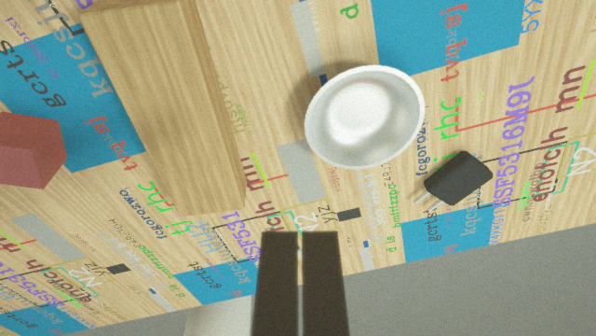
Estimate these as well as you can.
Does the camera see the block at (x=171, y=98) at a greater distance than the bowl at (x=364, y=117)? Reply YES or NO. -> NO.
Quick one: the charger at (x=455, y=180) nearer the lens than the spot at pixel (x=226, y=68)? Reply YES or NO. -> NO.
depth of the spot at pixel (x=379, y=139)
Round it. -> Approximately 25 centimeters.
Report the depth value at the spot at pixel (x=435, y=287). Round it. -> The camera is 186 centimeters from the spot at pixel (x=435, y=287).
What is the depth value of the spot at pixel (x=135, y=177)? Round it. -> The depth is 27 centimeters.
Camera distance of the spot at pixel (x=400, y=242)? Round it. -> 35 centimeters, roughly.
